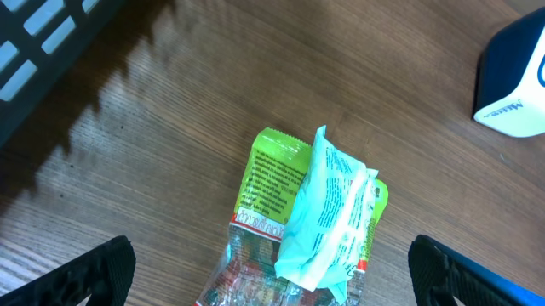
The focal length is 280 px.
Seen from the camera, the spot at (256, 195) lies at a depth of 8.7 inches.
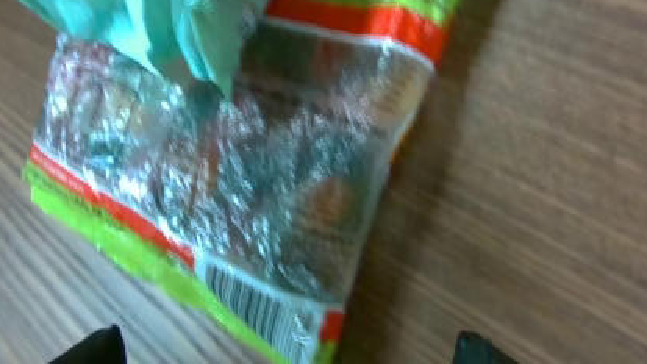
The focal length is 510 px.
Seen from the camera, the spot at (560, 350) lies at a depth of 4.9 inches.
